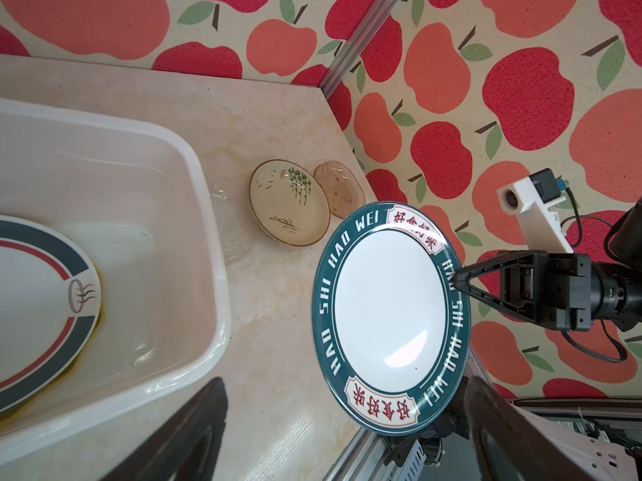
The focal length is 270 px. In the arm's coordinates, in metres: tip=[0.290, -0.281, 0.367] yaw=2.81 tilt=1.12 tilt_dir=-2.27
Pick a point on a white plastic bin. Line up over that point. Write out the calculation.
White plastic bin: pixel (104, 177)
Going straight down, the gripper lands at: (177, 402)
Offset right in the picture ≈ -0.139 m
Offset up in the picture ≈ 0.194 m
Picture right, in the arm's axes = (cos(yaw), sin(yaw)) = (cos(2.81), sin(2.81)) = (-0.946, 0.326)
Picture up, in the arm's axes = (-sin(yaw), cos(yaw)) = (-0.326, -0.946)
Move = offset right · picture right + offset up · picture up = -0.139 · (-0.946, 0.326) + 0.194 · (-0.326, -0.946) = (0.068, -0.229) m
Target = tip + move = (0.290, -0.281) + (0.068, -0.229) = (0.358, -0.510) m
Distance to move = √(0.068² + (-0.229)²) = 0.239 m
Lined up before moving (within 0.02 m)? 0.239 ≥ 0.02, so no
